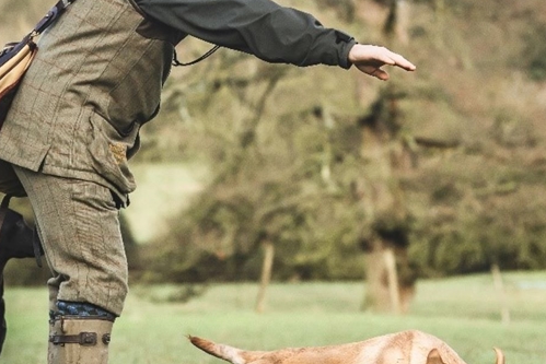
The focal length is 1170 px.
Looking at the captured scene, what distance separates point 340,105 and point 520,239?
544 centimetres

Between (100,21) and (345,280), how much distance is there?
3748 centimetres

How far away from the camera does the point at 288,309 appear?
34.2 metres

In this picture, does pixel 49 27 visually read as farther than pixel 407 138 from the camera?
No

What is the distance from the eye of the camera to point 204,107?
25406 millimetres

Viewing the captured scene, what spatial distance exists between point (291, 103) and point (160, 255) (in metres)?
5.26

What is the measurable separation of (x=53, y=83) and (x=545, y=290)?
138ft

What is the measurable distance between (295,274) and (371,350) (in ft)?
117

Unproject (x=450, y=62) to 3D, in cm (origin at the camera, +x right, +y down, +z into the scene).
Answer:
(396, -266, 2592)

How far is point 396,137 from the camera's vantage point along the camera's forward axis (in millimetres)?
26232

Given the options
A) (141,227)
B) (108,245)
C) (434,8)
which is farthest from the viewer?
(141,227)

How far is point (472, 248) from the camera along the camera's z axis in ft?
107

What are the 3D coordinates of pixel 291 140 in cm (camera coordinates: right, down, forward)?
(45, -101, 2826)

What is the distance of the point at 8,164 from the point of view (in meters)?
5.40

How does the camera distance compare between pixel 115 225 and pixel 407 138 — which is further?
pixel 407 138

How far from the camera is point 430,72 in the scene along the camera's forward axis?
25.2m

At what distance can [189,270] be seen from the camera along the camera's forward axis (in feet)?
98.5

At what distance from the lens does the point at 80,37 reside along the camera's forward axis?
5037 millimetres

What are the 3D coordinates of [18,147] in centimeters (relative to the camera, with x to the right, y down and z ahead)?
(-111, -15, 510)

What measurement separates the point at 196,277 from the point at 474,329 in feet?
36.5

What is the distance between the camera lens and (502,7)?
25.7 metres

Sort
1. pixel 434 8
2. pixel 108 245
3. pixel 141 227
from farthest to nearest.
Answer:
1. pixel 141 227
2. pixel 434 8
3. pixel 108 245

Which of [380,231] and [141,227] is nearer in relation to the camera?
[380,231]
